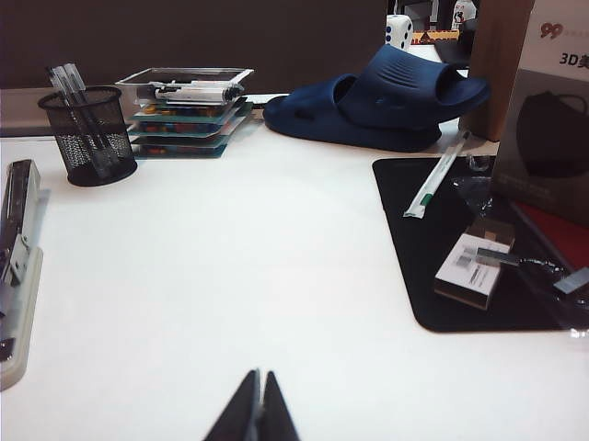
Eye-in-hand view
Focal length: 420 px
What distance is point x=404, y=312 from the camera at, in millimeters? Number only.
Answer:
305
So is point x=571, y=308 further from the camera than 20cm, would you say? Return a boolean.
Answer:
true
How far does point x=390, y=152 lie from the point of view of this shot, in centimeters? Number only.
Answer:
55.6
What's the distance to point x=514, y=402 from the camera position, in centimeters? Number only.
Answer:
24.1
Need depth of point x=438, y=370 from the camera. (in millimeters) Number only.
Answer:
262
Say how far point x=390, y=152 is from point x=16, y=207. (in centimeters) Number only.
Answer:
42.9
